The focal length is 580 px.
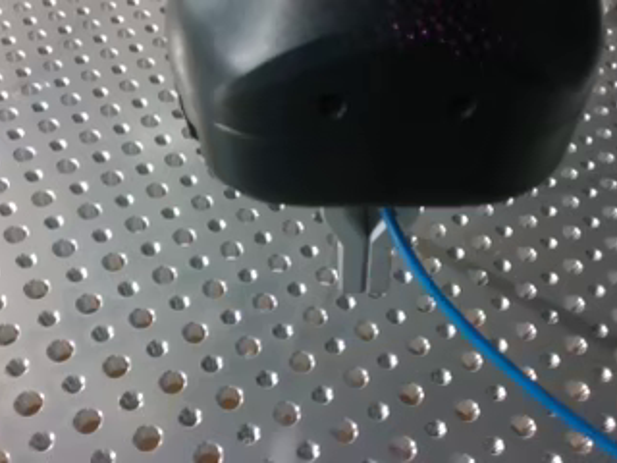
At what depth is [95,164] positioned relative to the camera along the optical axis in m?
0.26

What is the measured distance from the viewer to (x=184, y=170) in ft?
0.86

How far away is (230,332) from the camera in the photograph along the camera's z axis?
0.21 m

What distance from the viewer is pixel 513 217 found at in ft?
0.87

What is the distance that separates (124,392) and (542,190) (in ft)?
0.68

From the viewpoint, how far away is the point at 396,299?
0.23 m

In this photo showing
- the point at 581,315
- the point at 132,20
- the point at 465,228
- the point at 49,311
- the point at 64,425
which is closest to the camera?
the point at 64,425

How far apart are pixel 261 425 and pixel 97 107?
0.17 meters

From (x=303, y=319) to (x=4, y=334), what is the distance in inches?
4.13

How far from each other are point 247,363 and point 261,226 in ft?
0.21

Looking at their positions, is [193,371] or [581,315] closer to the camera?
[193,371]

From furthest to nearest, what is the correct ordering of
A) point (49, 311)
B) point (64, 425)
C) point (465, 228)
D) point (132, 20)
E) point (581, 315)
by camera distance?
point (132, 20)
point (465, 228)
point (581, 315)
point (49, 311)
point (64, 425)

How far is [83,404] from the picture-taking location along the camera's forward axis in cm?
19.1

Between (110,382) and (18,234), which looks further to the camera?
(18,234)

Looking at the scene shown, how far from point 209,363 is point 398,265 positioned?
0.285 feet

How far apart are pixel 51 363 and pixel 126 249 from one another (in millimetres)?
52

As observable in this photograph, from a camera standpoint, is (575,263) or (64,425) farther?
(575,263)

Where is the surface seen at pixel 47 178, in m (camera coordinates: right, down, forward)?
(-0.110, -0.022, 0.251)

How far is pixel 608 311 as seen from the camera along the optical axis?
23.8 cm

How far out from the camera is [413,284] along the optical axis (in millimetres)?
236

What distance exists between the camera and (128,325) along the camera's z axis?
0.693 ft

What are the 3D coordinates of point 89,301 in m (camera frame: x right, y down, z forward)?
(-0.081, 0.026, 0.218)

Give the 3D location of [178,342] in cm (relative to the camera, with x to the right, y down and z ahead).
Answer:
(-4.6, 4.0, 20.9)
